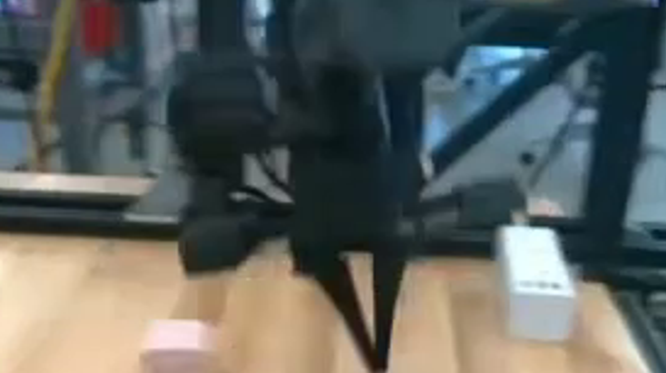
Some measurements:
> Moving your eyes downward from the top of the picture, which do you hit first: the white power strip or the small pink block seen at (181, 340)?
the white power strip
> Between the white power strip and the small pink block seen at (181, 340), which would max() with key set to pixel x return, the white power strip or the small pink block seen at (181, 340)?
the white power strip
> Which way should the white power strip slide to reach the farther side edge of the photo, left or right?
left
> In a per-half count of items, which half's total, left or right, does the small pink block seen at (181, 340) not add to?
right
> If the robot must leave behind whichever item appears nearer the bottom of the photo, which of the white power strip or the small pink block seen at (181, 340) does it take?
the white power strip
